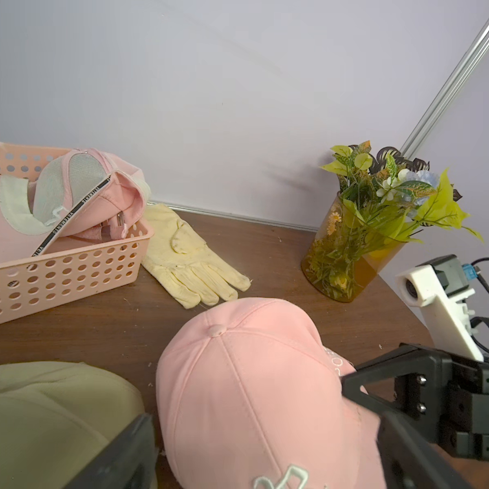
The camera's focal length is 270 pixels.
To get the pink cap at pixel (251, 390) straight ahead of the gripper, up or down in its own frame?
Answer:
down
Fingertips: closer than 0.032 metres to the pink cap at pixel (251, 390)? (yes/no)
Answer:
no
